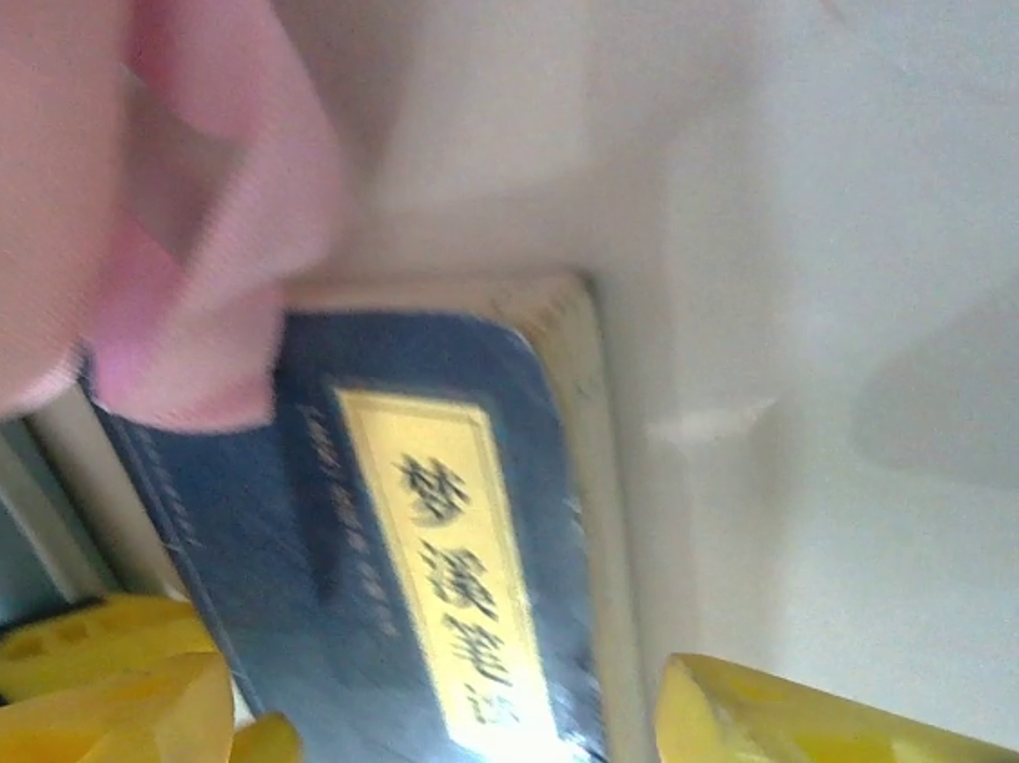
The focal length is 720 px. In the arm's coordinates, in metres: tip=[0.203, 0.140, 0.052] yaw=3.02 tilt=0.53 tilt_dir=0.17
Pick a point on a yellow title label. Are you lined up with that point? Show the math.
Yellow title label: at (428, 457)
Where the gripper would land: (535, 552)
Gap right in the image ≈ -0.020 m
Gap up in the image ≈ 0.012 m
Image right, in the arm's axes = (cos(yaw), sin(yaw)) = (cos(3.02), sin(3.02)) = (-0.993, 0.121)
Image up, in the arm's axes = (-sin(yaw), cos(yaw)) = (-0.121, -0.993)
Move = gap right · image right + gap up · image up = -0.020 · (-0.993, 0.121) + 0.012 · (-0.121, -0.993) = (0.018, -0.014) m
Target = tip + move = (0.203, 0.140) + (0.018, -0.014) = (0.221, 0.126) m
Distance to move = √(0.018² + (-0.014)²) = 0.023 m
Lined up (within 0.02 m)? 0.023 ≥ 0.02, so no
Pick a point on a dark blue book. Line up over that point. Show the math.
Dark blue book: at (396, 553)
Where the gripper would land: (535, 552)
Gap right in the image ≈ -0.027 m
Gap up in the image ≈ -0.015 m
Image right, in the arm's axes = (cos(yaw), sin(yaw)) = (cos(3.02), sin(3.02)) = (-0.993, 0.121)
Image up, in the arm's axes = (-sin(yaw), cos(yaw)) = (-0.121, -0.993)
Move = gap right · image right + gap up · image up = -0.027 · (-0.993, 0.121) + (-0.015) · (-0.121, -0.993) = (0.029, 0.012) m
Target = tip + move = (0.203, 0.140) + (0.029, 0.012) = (0.232, 0.152) m
Distance to move = √(0.029² + 0.012²) = 0.031 m
Already lined up (within 0.02 m)? 0.031 ≥ 0.02, so no
